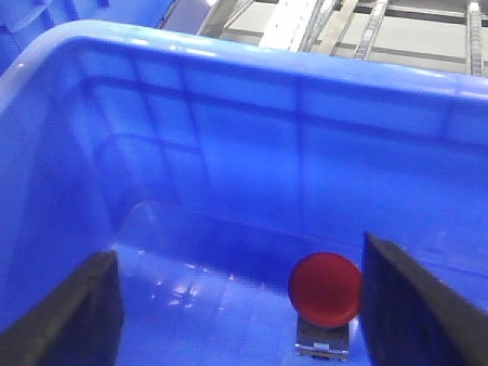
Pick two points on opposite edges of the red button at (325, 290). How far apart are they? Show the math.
True span ≈ 3.7 cm
Endpoints: (325, 252), (325, 327)
Apparent span = 327 − 252 = 75 px
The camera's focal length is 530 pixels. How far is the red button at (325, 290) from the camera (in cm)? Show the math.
Depth = focal length × true span ÷ apparent span = 530 × 3.7 ÷ 75 = 26.1 cm
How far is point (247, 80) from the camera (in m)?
0.27
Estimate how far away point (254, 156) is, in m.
0.32
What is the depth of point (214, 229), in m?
0.39
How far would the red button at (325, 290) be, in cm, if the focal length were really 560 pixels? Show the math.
Depth = focal length × true span ÷ apparent span = 560 × 3.7 ÷ 75 = 27.6 cm
